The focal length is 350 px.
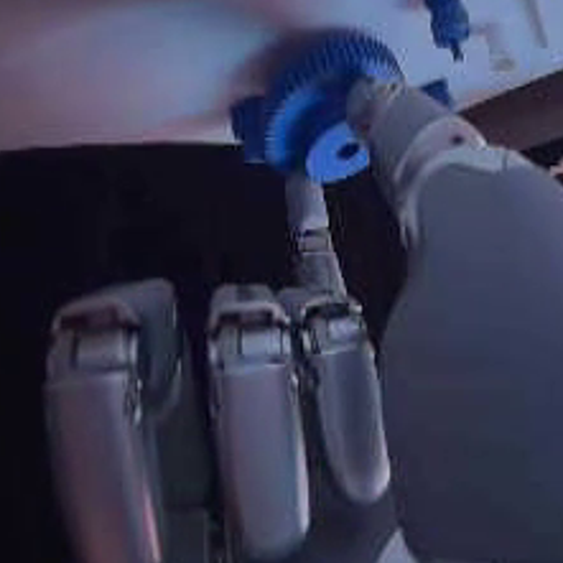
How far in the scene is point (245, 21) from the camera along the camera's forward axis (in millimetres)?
95

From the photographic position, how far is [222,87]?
0.434 ft

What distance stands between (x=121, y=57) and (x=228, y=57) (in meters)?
0.04

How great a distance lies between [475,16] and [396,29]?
3.3cm

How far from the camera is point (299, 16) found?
98mm

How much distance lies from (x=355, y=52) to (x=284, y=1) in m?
0.04

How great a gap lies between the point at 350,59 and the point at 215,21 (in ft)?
0.17

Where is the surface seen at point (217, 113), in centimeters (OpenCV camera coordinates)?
(-3.2, -6.0, 15.3)

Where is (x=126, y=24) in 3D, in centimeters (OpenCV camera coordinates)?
(-4.6, -5.3, 8.2)

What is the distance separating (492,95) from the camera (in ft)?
0.63

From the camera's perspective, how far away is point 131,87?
114 mm

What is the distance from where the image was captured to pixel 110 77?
0.10m

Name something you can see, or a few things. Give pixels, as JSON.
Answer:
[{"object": "gear", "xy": [324, 100]}]

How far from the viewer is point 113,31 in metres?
0.08

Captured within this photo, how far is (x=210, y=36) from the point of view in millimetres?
99
